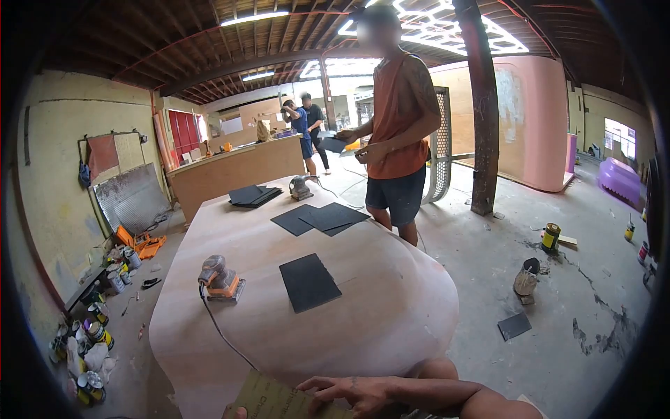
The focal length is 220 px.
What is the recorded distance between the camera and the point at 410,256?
0.732m

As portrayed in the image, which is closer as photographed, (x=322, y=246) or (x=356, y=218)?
(x=322, y=246)

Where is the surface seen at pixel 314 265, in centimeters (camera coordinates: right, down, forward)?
(-7.0, 19.0, 66.5)

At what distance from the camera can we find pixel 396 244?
2.499 feet

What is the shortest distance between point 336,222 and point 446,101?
5.209ft

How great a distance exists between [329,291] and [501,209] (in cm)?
216.0

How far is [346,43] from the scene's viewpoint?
175.32 inches

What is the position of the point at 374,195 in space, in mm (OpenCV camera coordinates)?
(211, -62, 1179)

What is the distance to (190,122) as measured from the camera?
20.903 feet

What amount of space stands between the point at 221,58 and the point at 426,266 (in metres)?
6.116

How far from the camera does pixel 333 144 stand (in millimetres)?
1035

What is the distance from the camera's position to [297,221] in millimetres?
988

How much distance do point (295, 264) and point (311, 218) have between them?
13.47 inches

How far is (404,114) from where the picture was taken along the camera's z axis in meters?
0.815

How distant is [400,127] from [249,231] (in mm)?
825

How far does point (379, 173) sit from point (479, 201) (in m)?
1.405

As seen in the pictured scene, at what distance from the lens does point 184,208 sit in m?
2.268

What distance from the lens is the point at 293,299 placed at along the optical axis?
543mm

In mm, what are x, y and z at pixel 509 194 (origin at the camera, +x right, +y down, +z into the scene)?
(2202, -156, 2068)
